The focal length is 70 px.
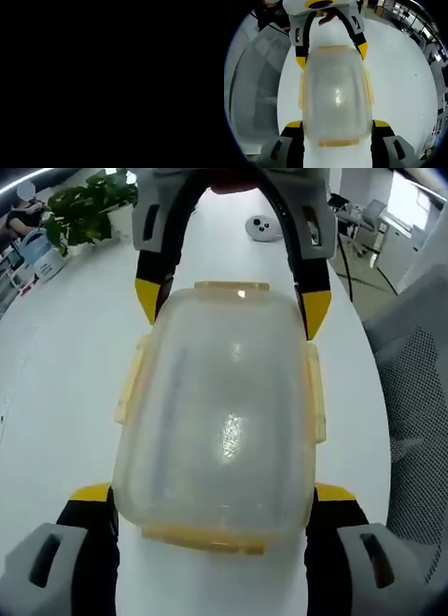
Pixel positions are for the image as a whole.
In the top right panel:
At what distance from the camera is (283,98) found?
176 millimetres

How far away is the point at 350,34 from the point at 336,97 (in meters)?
0.113

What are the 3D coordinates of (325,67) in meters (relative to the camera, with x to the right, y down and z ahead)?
(-0.021, -0.033, 0.129)

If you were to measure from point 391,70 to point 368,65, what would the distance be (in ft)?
0.311

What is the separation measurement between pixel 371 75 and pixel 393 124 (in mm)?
166

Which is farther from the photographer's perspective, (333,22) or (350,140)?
(333,22)

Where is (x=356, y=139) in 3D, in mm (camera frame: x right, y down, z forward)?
(29, 79, 88)

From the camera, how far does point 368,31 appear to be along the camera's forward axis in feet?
0.911

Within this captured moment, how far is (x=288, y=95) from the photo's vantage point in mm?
179

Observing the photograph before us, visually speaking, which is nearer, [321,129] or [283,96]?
[321,129]

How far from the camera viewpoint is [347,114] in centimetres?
10.4

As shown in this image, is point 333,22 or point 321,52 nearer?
point 321,52

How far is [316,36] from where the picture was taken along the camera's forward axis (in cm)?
25.4

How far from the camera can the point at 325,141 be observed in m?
0.087

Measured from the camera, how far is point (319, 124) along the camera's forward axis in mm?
98

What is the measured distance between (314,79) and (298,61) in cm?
5.9

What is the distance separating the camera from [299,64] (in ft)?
0.455
